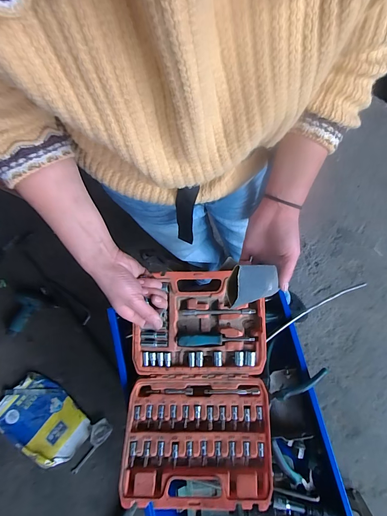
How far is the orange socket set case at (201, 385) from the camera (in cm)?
52.8
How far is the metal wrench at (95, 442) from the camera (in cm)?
110.3
